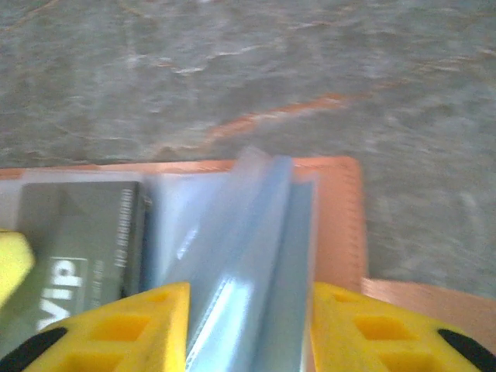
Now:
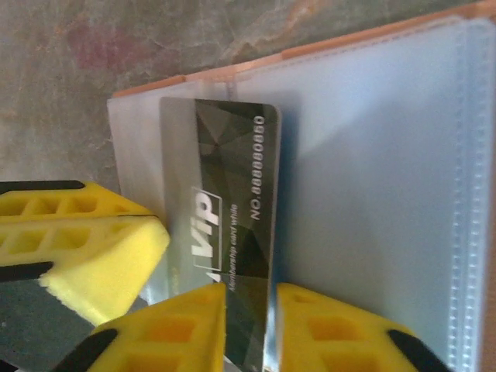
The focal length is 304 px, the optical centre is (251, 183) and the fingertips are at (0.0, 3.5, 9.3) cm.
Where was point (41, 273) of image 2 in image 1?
out of view
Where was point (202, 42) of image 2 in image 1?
[119, 137]
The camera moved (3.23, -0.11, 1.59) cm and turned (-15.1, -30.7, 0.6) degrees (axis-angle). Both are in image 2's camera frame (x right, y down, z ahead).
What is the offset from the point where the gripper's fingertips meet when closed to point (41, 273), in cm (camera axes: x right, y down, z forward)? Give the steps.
In image 1: out of view, so can't triangulate
Depth ~ 8.5 cm
Right of the camera = (x - centre x) * depth / focal length = (41 - 251) * 8.5 / 304 = -5.9 cm
Down from the camera = (y - centre y) * depth / focal length = (273 - 183) * 8.5 / 304 = 2.5 cm
From the fingertips = (right, down, depth) - fingertips = (-5.9, 2.5, 8.5) - (0.0, 3.5, 9.3) = (-5.9, -1.0, -0.8) cm
Between the fingers? no
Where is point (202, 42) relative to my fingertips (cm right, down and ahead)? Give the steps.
In image 1: (119, 137)
Lens distortion: small
Without the rotation = (119, 137) rotated by (15.1, 30.7, -0.6) degrees = (286, 56)
Disparity in x = 286 - 202 = 84 px
Pixels from centre = 286 - 251 = 35 px
Depth = (focal length * move right - pixels from centre * move ahead) / disparity = (304 * 3.23 - 35 * 1.59) / 84 = (981.92 - 55.65) / 84 = 926.27 / 84 = 11.0 cm
Right of the camera = (x - centre x) * depth / focal length = (202 - 251) * 11.0 / 304 = -1.8 cm
Down from the camera = (y - centre y) * depth / focal length = (42 - 183) * 11.0 / 304 = -5.1 cm
From the fingertips = (right, down, depth) - fingertips = (-1.8, -5.1, 11.0) - (0.0, 3.5, 9.3) = (-1.8, -8.6, 1.7) cm
Between the fingers? no
